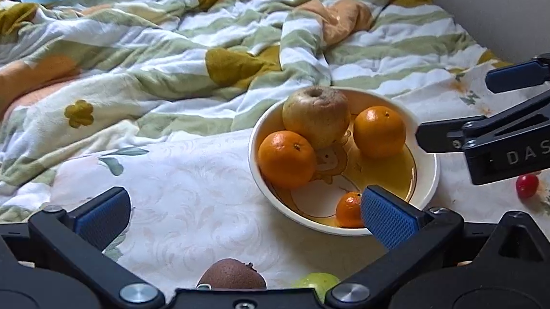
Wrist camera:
Prompt: What displacement of the red cherry tomato at pixel column 527, row 183, in camera-frame left/right, up/down and forward/back, would make it coincide with the small orange fruit at pixel column 286, row 154? (in mm) Count right and up and forward as positive.
Response: [-272, +40, +25]

Prompt: Going by the photo, to move the wrinkled brownish apple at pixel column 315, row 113 to where the red cherry tomato at pixel column 527, row 183 is, would you go right or left?
Response: right

Prompt: width of the small orange fruit at pixel column 286, row 154 more than 30 mm? True or false?
Response: True

Prompt: Can you confirm whether the wrinkled brownish apple is narrower than 200 mm? True or false?
Response: True

Prompt: To land on the wrinkled brownish apple, should the red cherry tomato at pixel column 527, row 183 move up or down on screen?
Response: up

